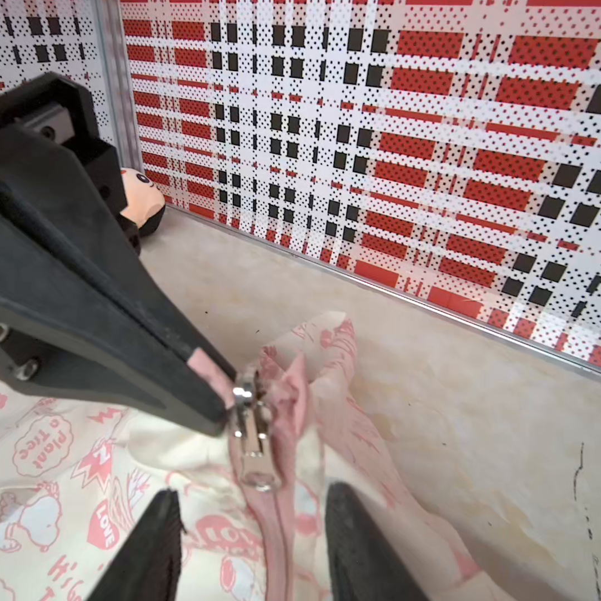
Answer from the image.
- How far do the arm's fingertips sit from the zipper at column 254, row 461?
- 1.5 centimetres
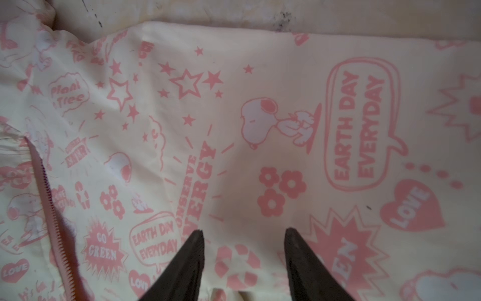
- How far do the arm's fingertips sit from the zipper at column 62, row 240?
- 23.1 centimetres
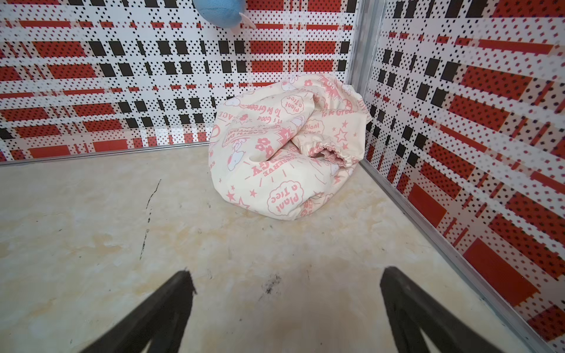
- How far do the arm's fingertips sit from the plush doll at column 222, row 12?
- 33.7 centimetres
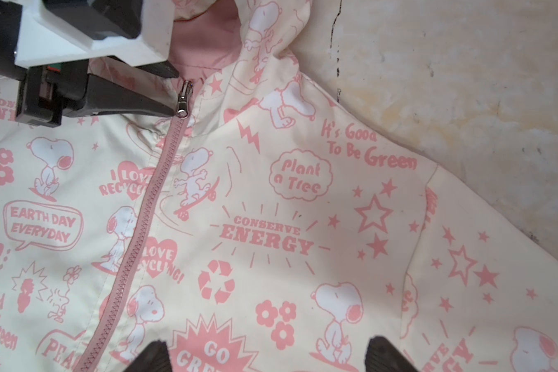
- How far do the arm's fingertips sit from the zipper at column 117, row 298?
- 16.5 centimetres
